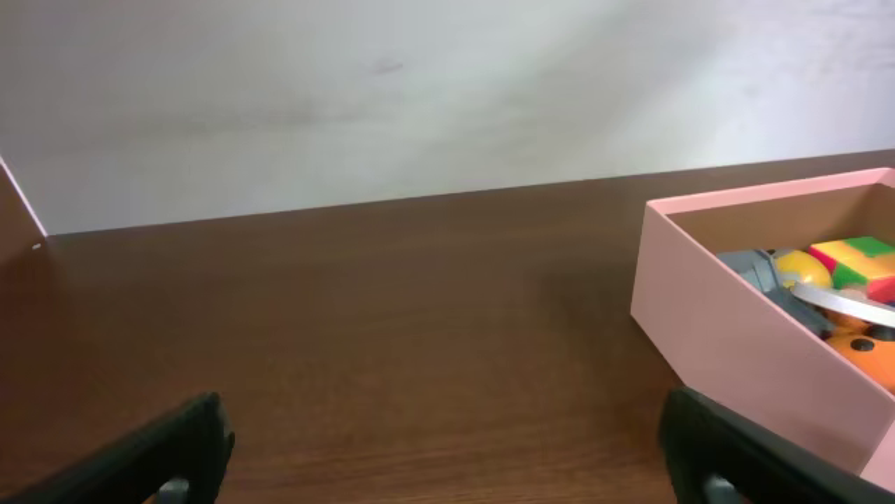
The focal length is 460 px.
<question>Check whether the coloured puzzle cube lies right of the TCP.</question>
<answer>Yes.</answer>
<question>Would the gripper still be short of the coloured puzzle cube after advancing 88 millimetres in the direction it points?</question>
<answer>Yes.</answer>
